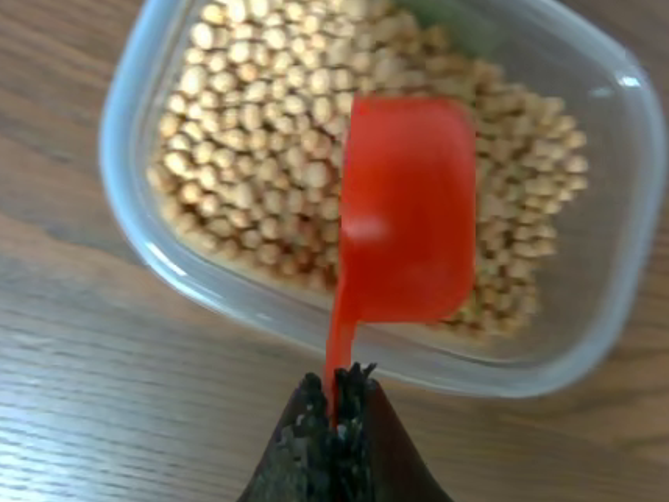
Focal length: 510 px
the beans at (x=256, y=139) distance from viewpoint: 14.3 centimetres
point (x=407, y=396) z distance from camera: 22.1 centimetres
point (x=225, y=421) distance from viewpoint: 19.9 centimetres
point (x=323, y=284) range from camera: 14.6 centimetres
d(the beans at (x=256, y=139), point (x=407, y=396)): 13.4 centimetres
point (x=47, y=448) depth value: 18.1 centimetres
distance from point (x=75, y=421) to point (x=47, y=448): 1.3 centimetres
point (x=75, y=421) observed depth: 18.4 centimetres
